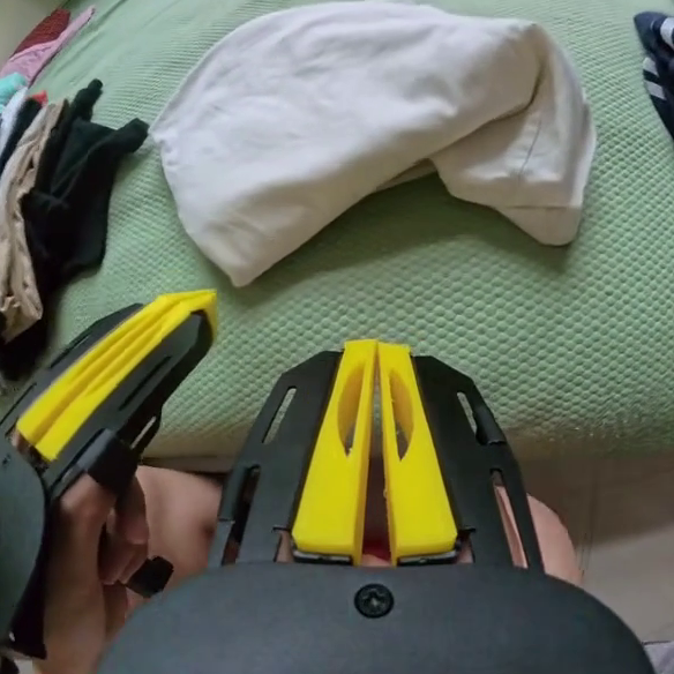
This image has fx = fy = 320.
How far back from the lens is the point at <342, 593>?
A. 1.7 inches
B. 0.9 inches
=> A
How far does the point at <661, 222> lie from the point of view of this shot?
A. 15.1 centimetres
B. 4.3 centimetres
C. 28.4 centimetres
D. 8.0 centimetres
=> A
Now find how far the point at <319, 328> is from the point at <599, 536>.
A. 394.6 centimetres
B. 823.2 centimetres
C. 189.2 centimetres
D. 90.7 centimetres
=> D
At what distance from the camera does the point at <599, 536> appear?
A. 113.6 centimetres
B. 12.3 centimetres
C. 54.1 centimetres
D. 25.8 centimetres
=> C
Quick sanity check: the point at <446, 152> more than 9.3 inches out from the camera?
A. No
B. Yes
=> A
